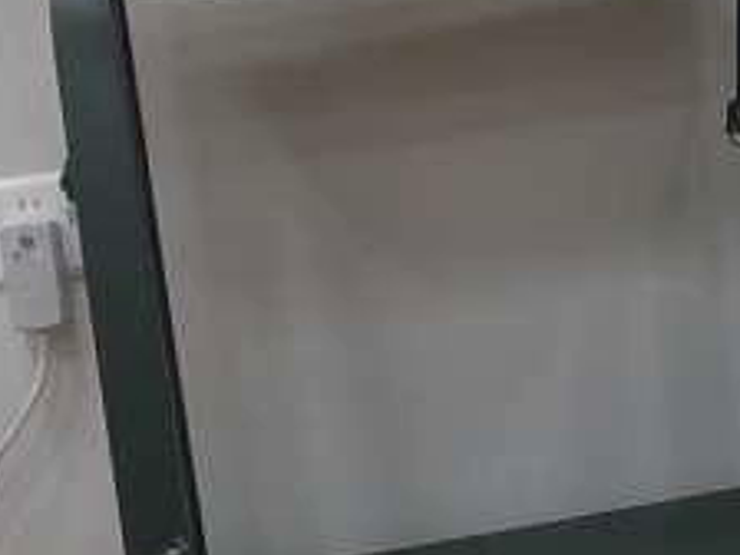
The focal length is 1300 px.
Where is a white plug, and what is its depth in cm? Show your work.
Position in the image: (31, 246)
Endpoints: (27, 224), (42, 329)
Size in pixels = √((42 - 27)² + (329 - 224)²) = 106 px
Real size ≈ 8.4 cm
Depth = focal length · real size / size in pixels = 1300 · 8.4 / 106 = 103.0 cm
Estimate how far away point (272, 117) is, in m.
1.069
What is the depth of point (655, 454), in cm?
116.1
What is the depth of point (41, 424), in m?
1.082
